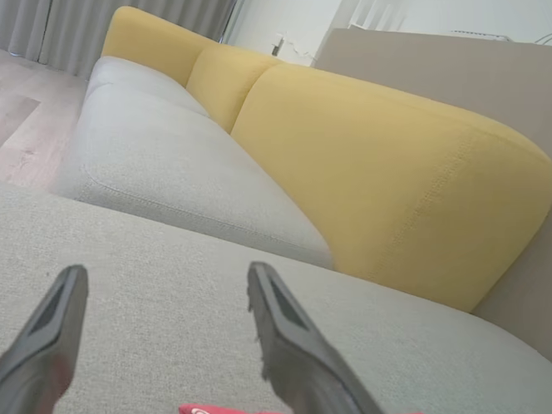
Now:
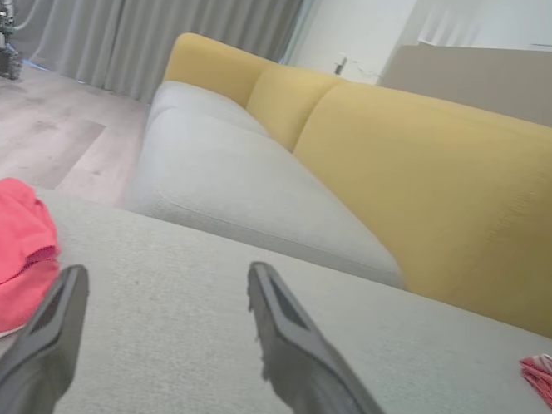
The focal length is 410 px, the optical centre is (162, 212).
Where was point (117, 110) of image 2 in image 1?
[53, 85]
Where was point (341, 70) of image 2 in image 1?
[278, 51]
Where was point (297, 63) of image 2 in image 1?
[236, 43]
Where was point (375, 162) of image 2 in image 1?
[307, 143]
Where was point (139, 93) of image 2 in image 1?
[77, 68]
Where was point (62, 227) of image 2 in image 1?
out of view
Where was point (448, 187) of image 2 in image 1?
[374, 167]
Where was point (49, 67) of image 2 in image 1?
out of view
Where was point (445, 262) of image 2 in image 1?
[370, 240]
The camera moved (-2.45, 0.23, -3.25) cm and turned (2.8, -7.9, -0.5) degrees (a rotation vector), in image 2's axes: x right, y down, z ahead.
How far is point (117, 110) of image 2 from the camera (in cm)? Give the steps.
In image 1: (53, 85)
Lens distortion: small
Corrected for the turn = (53, 85) rotated by (-2.8, 7.9, 0.5) degrees = (114, 109)
Disparity in x = 114 - 117 = -3 px, too small to triangulate
Estimated depth ≈ 282.4 cm
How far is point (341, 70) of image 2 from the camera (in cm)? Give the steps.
In image 1: (278, 51)
Lens distortion: small
Corrected for the turn = (278, 51) rotated by (-2.8, 7.9, 0.5) degrees = (341, 68)
Disparity in y = 68 - 70 = -2 px, too small to triangulate
Estimated depth ≈ 220.7 cm
